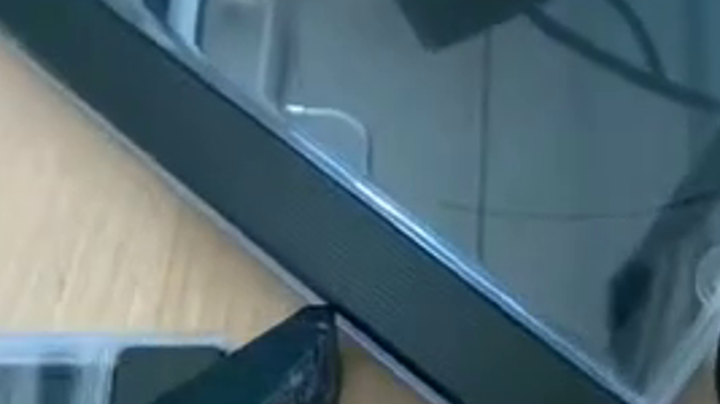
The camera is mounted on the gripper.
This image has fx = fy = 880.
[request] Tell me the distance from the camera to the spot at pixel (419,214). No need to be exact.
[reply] 12 cm
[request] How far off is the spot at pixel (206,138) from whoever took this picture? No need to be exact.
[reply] 13 cm
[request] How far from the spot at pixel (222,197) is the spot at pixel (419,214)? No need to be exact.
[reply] 3 cm
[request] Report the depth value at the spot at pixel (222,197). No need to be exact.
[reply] 13 cm
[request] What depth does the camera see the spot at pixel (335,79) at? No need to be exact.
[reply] 14 cm
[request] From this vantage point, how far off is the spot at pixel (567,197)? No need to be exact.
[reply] 12 cm
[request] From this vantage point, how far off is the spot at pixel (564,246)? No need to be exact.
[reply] 12 cm
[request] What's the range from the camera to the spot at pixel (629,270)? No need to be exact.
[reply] 12 cm
